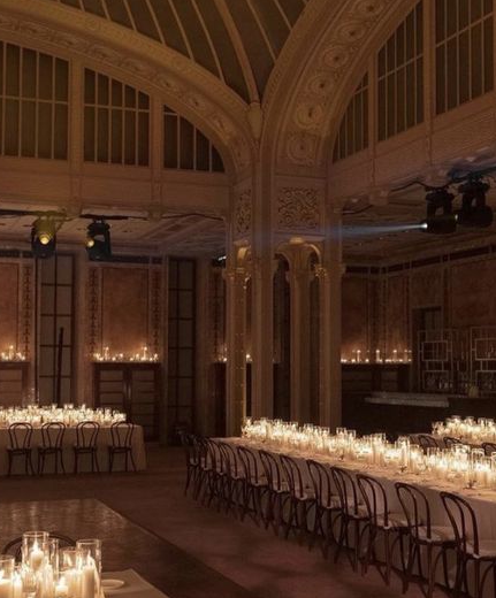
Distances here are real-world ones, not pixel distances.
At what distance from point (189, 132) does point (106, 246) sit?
8.63ft

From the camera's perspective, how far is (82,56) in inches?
637

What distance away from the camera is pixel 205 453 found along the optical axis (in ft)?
44.3

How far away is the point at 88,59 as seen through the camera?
1623cm

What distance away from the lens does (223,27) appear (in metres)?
15.5

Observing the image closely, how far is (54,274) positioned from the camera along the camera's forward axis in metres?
23.0

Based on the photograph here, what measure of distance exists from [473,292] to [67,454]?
9.93 metres

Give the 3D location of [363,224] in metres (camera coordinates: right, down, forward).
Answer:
(2.43, -1.57, 20.35)

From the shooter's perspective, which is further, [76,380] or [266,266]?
[76,380]

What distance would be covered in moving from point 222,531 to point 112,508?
7.29 feet

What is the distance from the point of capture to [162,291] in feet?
77.5

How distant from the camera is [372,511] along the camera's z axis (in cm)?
907

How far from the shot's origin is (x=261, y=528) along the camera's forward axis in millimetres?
11226

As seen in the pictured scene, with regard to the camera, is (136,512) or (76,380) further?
(76,380)

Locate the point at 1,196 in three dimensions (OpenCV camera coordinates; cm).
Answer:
(-401, -168, 1578)

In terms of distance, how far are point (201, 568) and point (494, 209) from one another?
36.6 ft

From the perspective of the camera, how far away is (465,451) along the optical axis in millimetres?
9251

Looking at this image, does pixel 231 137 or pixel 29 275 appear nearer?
pixel 231 137

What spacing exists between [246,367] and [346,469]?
8.23 m

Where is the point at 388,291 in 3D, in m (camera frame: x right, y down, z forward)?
(3.66, -0.19, 25.05)

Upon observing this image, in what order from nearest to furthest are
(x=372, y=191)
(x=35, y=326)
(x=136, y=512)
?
(x=136, y=512)
(x=372, y=191)
(x=35, y=326)

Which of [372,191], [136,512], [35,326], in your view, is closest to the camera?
[136,512]

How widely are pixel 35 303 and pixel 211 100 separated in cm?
843
